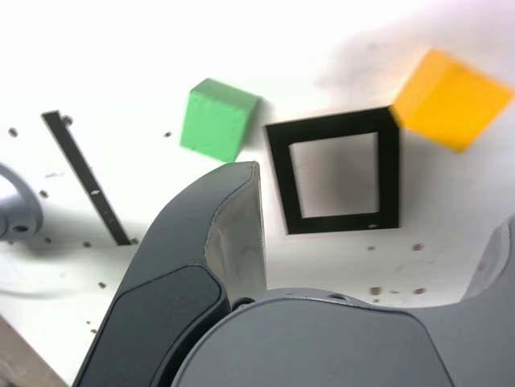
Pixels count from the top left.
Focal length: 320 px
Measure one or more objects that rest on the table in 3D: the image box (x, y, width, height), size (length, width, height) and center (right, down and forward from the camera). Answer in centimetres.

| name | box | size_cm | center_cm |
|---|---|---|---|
| green cube | [180, 78, 80, 84] | [4.0, 3.9, 4.0] | [-2.4, -5.3, 21.8] |

